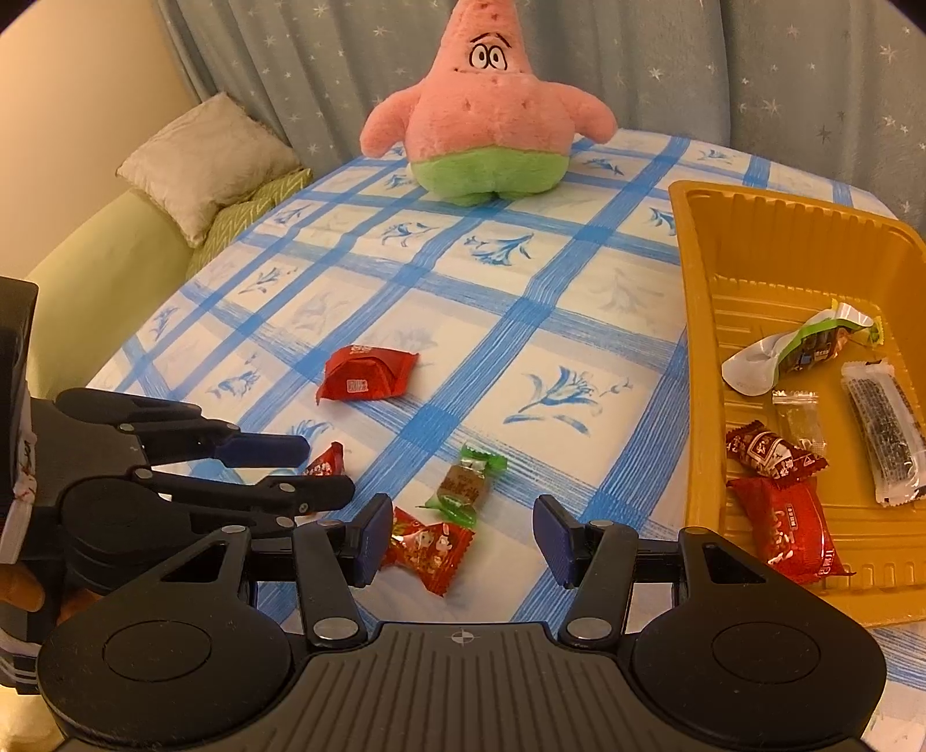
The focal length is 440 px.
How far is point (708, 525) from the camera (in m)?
0.12
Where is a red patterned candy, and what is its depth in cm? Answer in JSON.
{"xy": [429, 547], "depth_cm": 18.7}
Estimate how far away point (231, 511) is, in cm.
13.5
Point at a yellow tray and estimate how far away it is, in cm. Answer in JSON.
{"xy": [704, 324], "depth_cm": 16.7}
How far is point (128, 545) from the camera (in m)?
0.10
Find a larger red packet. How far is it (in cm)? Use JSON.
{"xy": [365, 373], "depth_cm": 26.9}
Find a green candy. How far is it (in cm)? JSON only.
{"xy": [463, 483], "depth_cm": 20.7}
